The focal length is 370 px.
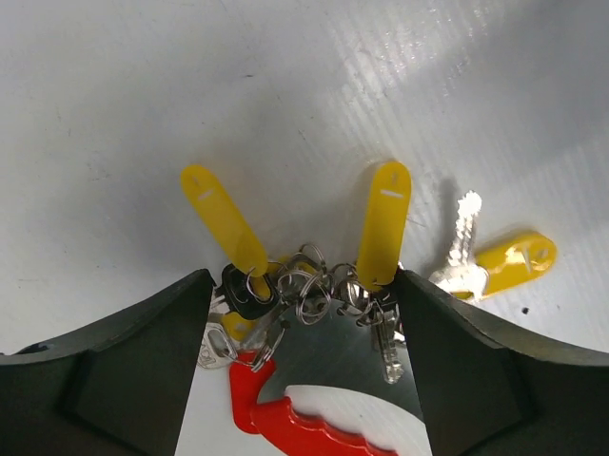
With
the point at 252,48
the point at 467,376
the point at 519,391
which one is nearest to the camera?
the point at 519,391

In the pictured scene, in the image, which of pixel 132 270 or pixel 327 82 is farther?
pixel 132 270

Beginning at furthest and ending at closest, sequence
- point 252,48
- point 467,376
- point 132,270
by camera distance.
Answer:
point 132,270, point 252,48, point 467,376

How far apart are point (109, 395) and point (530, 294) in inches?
6.34

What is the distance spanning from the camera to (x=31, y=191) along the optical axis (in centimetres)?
14.0

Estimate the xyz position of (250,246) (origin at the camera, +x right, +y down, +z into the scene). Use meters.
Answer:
(-0.021, 0.005, 0.143)

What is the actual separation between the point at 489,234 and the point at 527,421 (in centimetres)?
9.9

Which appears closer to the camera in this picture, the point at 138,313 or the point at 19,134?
the point at 138,313

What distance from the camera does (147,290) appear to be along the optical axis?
0.154m

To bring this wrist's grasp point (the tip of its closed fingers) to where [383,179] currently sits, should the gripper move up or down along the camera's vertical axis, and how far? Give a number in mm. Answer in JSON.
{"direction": "up", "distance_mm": 37}

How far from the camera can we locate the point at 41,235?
0.477 ft

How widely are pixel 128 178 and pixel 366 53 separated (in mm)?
97

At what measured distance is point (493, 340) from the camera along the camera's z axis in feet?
0.258

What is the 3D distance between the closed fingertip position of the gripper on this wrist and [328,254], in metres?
0.014

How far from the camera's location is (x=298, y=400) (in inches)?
6.91

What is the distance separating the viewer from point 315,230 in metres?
0.147

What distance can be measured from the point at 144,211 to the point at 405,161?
101 millimetres

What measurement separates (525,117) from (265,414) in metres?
0.166

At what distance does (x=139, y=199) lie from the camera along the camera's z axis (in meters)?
0.142

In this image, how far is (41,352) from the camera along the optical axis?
6.9 cm

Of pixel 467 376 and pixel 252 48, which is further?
pixel 252 48

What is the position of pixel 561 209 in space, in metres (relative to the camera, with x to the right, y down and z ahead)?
(0.102, -0.010, 0.148)

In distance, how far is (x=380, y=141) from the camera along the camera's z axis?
13.7 cm

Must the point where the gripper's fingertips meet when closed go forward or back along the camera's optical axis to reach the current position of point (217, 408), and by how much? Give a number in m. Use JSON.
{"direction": "forward", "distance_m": 0.027}

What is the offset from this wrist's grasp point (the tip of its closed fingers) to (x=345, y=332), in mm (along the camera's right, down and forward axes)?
(19, 25, 10)

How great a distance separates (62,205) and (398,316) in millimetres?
140

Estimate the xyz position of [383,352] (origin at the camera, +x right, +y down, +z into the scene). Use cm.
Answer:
(3.4, 5.2, 16.4)
